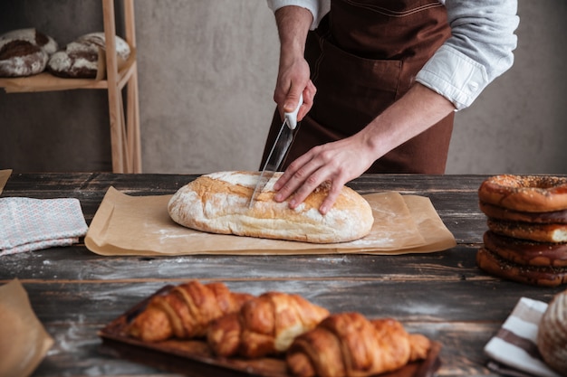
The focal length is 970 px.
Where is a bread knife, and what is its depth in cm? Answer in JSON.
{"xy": [277, 151], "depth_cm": 167.3}
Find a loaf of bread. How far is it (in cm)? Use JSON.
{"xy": [264, 212], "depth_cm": 152.1}
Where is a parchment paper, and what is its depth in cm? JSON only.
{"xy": [175, 239], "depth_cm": 150.1}
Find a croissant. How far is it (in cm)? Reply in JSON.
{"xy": [185, 311], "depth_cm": 118.8}
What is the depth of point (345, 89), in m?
1.896
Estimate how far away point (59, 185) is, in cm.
171.7
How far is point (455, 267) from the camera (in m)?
1.427
